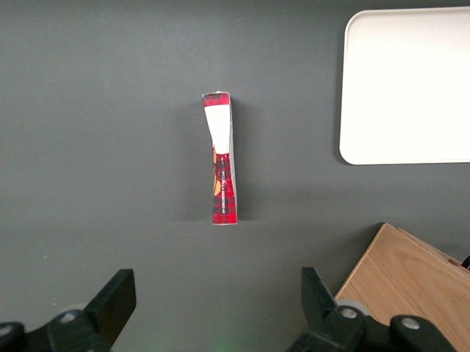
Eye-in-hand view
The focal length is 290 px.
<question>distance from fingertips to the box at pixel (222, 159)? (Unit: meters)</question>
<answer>Approximately 0.287 metres</answer>
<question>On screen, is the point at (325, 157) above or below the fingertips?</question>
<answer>Above</answer>
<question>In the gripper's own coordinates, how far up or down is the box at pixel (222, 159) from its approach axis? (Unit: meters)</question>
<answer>Up by 0.037 metres</answer>
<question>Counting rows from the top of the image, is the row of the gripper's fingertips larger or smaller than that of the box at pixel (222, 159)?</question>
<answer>Larger</answer>
